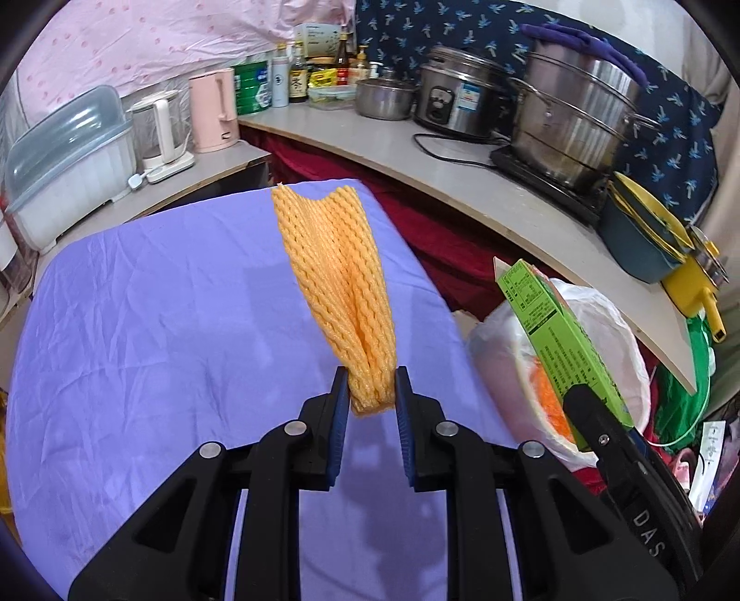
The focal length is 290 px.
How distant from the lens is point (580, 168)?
424 millimetres

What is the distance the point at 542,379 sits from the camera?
302 mm

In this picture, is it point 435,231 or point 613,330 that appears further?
point 435,231

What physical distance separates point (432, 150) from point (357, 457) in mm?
613

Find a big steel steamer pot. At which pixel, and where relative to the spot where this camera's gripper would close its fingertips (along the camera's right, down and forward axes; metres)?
(574, 116), offset (0.385, -0.384, 0.219)

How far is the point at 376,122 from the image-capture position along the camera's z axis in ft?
2.246

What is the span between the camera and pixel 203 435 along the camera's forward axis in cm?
19.6

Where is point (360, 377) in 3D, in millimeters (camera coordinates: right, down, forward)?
(-5, 33, 117)

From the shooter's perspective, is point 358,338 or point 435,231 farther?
point 435,231

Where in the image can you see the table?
(139, 324)

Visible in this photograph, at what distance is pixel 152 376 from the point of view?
21.8cm

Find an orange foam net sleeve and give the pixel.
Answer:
[338, 278]

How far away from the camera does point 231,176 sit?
58.9cm

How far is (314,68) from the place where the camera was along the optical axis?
766 mm

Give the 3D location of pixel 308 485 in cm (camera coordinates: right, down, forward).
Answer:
(-1.7, 5.0, 6.4)

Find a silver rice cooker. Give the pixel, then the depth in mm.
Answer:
[456,97], 574 mm

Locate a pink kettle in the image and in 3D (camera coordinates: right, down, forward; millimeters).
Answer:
(215, 111), at (-420, -510, 559)

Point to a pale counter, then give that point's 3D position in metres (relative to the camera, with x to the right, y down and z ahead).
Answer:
[370,139], at (-0.001, -0.369, 0.581)

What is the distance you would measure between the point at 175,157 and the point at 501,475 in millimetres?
832

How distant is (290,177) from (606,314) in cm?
75.9

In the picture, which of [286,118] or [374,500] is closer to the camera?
[374,500]

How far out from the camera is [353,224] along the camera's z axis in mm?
161

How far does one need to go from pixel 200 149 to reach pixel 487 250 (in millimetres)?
800
